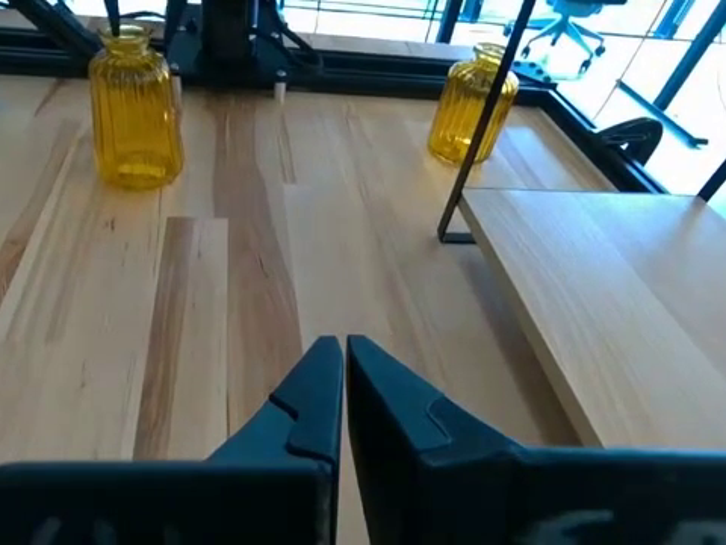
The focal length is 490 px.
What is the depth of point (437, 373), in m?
0.29
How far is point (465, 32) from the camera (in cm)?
303.5
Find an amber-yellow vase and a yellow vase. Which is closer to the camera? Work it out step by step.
Amber-yellow vase: at (471, 74), depth: about 41.7 cm
Yellow vase: at (133, 108), depth: about 34.5 cm
Comparison: 34.5 < 41.7
Answer: yellow vase
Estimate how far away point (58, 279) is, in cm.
30.5
